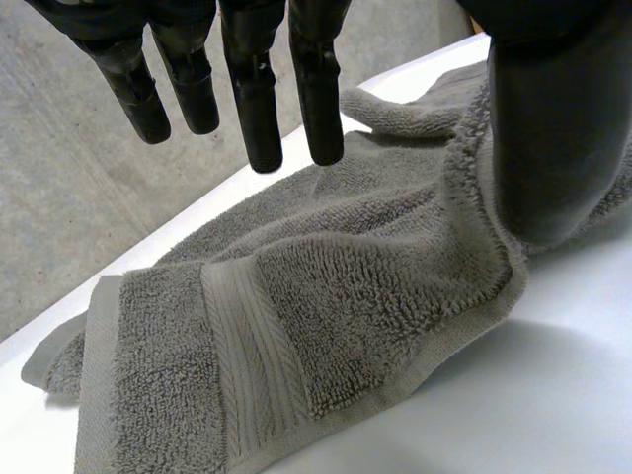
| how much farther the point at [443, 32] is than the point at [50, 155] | 0.600 m. |
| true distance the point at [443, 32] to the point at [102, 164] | 1.056 m. |
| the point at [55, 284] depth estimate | 0.584 m. |
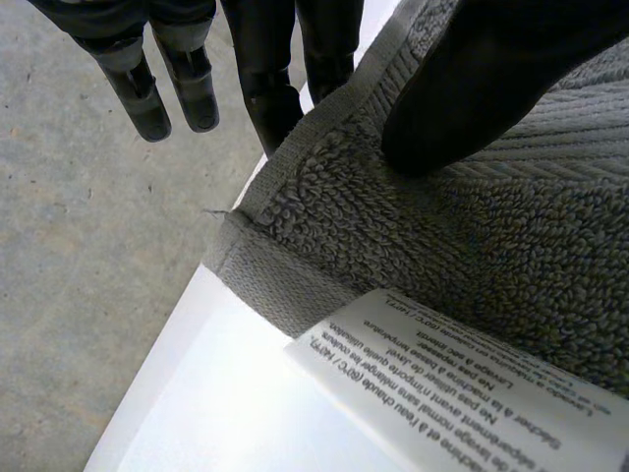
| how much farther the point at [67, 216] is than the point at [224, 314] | 0.105 m. |
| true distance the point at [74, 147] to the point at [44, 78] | 0.077 m. |
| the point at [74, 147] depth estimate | 0.431 m. |
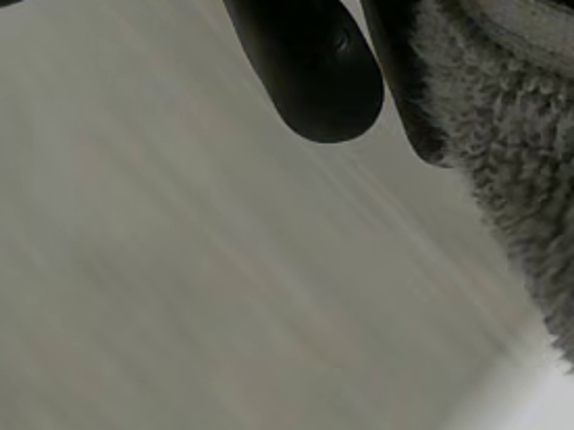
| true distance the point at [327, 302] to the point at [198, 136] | 0.148 m. |
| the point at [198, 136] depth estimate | 0.569 m. |
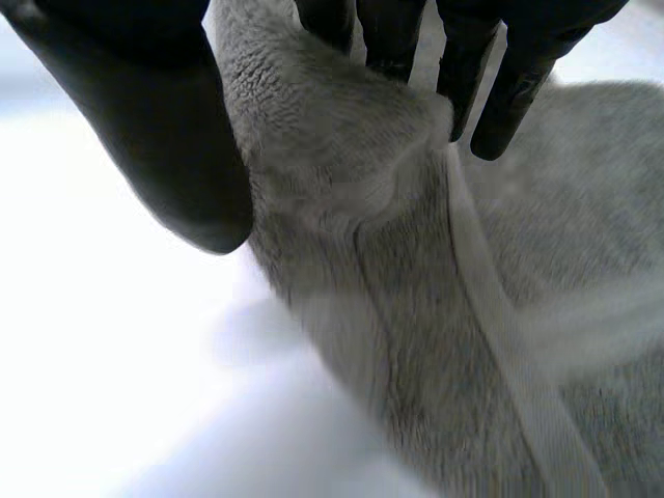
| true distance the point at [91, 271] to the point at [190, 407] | 0.090 m. |
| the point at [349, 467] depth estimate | 0.178 m. |
